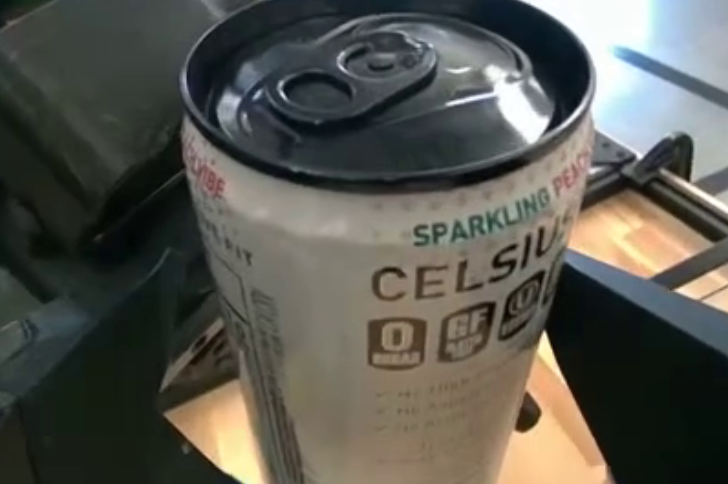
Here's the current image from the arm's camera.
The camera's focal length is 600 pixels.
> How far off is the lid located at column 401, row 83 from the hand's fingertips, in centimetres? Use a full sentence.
From the end effector fingertips to the lid located at column 401, row 83 it is 4.2 centimetres.
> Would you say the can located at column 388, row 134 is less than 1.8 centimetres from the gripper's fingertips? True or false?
False.
